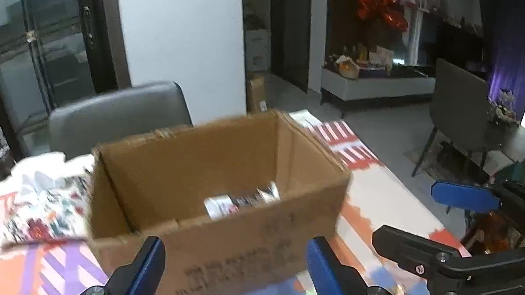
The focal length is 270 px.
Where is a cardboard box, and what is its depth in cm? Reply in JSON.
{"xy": [239, 255], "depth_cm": 23.2}
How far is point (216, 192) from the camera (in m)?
0.37
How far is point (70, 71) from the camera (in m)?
1.14
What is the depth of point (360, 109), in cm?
241.5
